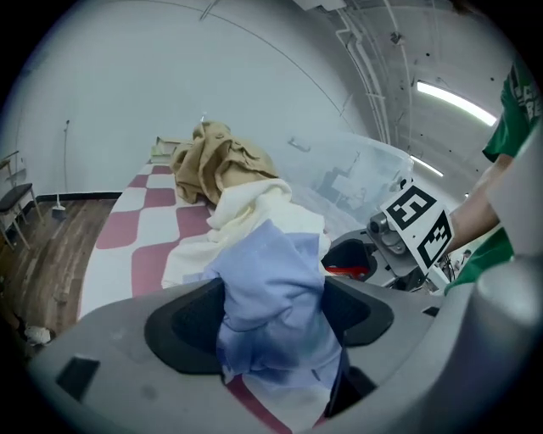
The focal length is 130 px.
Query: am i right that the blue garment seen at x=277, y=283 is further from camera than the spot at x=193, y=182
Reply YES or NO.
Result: NO.
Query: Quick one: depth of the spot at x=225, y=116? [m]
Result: It's 1.130 m away.
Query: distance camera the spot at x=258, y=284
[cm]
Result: It's 6.6 cm away.
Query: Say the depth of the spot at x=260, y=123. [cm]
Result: That's 138.0 cm.
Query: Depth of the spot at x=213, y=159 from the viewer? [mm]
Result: The spot at x=213, y=159 sits about 209 mm away.
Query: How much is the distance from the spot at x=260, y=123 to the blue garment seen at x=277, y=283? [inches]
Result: It's about 69.9 in.
